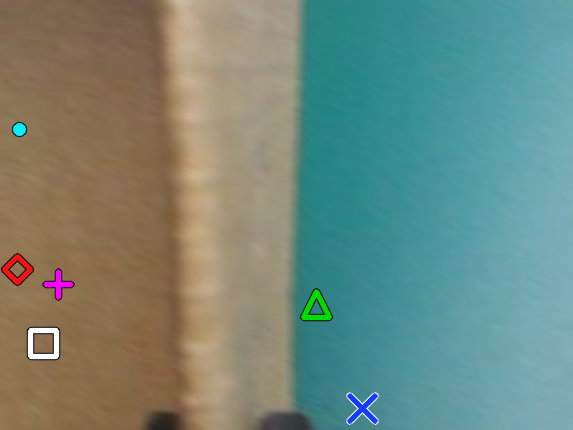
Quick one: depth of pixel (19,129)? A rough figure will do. 7 inches.
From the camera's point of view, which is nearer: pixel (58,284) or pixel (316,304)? Pixel (58,284).
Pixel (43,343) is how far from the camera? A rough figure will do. 7 inches.
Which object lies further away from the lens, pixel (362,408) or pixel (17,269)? Pixel (362,408).
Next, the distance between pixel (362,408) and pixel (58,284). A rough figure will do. 12 inches.
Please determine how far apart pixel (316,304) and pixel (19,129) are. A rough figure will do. 13 inches.
